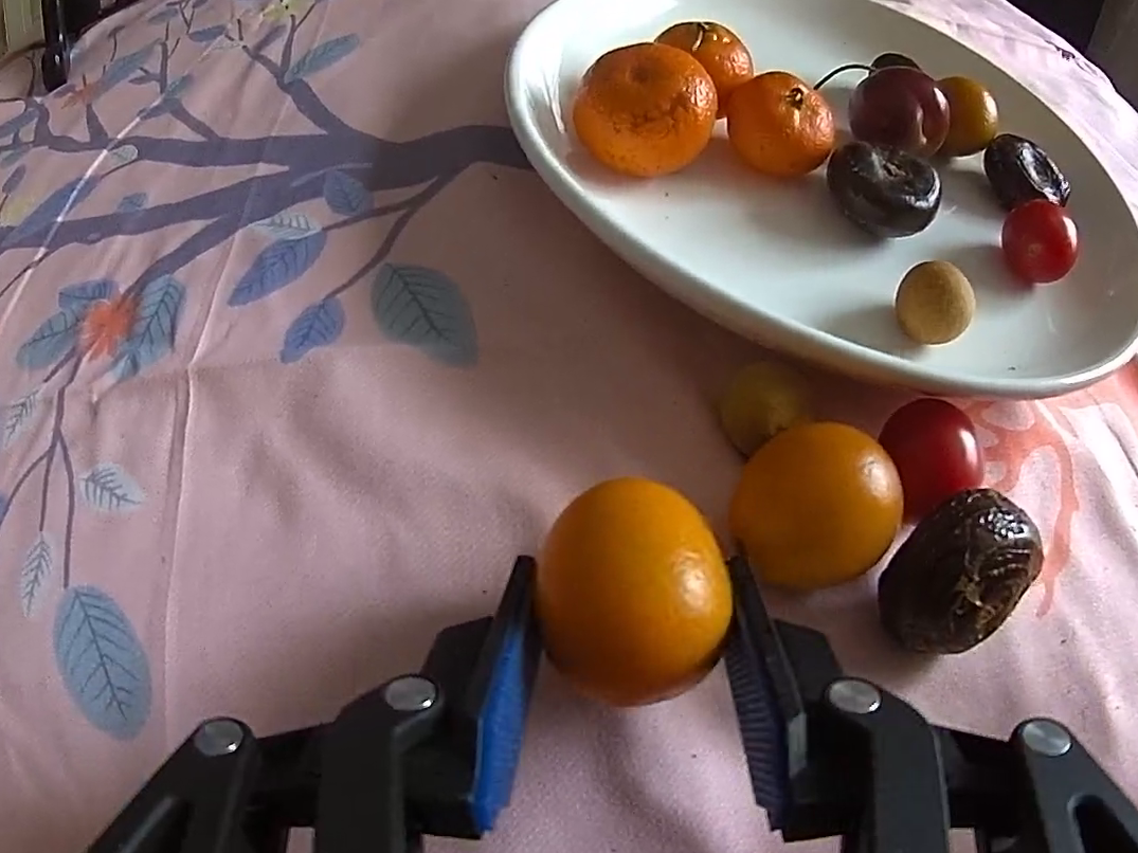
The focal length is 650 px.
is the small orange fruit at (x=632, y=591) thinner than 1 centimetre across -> Nope.
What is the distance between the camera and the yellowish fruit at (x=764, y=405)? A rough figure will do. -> About 15 centimetres.
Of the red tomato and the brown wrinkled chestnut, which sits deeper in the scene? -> The red tomato.
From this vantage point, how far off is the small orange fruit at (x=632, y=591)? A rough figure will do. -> About 10 centimetres.
